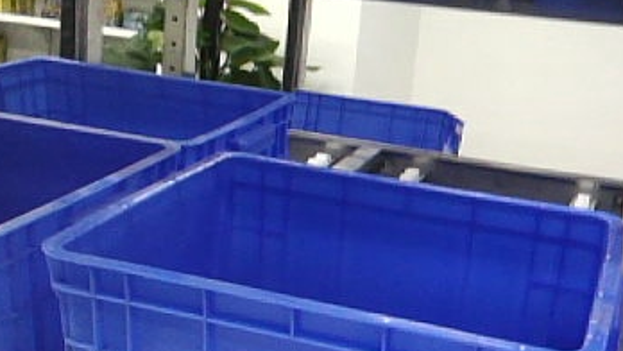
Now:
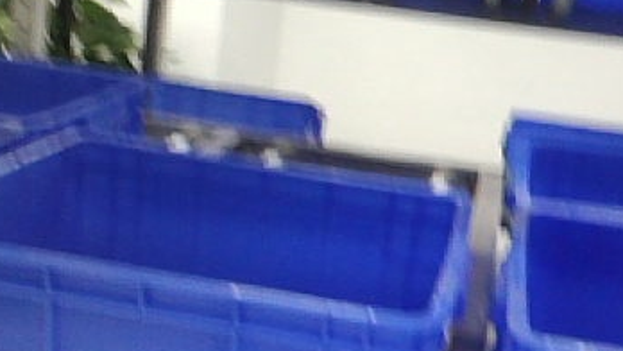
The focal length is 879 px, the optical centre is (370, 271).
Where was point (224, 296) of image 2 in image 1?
[372, 324]
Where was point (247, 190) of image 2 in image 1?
[390, 210]
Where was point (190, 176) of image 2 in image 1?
[334, 195]
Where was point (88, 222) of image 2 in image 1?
[237, 241]
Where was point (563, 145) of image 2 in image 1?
out of view
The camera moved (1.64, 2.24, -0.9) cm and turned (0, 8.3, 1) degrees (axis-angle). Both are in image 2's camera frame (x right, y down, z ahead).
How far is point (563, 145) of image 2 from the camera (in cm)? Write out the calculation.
Same point in image 1: out of view, so can't triangulate
Estimated depth ~ 114.5 cm
